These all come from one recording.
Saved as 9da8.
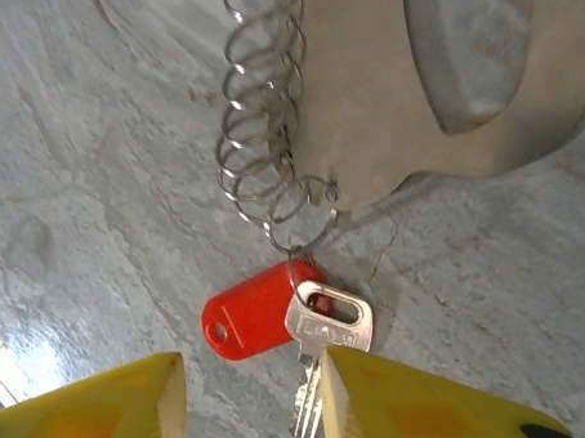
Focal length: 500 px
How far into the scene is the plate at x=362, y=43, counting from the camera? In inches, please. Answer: It's 5.3 inches away.
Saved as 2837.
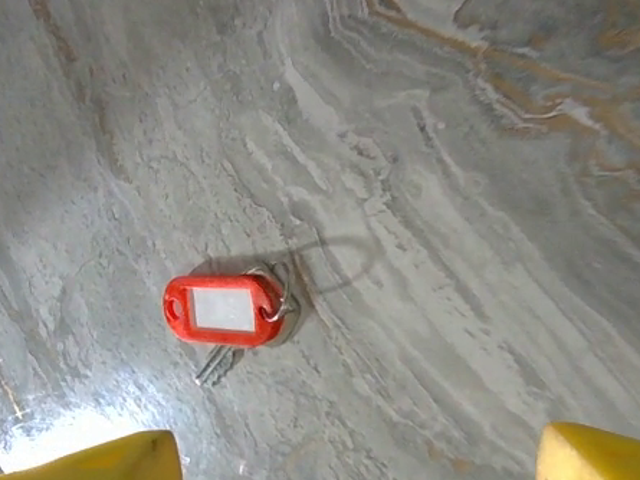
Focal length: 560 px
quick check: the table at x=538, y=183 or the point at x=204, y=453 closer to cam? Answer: The table at x=538, y=183 is in front.
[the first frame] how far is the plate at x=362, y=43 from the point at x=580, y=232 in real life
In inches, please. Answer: ~2.8 inches
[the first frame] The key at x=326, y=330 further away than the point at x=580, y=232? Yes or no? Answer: yes
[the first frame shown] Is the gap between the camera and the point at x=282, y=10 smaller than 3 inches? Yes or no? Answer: no
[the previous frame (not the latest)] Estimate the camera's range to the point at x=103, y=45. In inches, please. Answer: Depth: 7.1 inches.
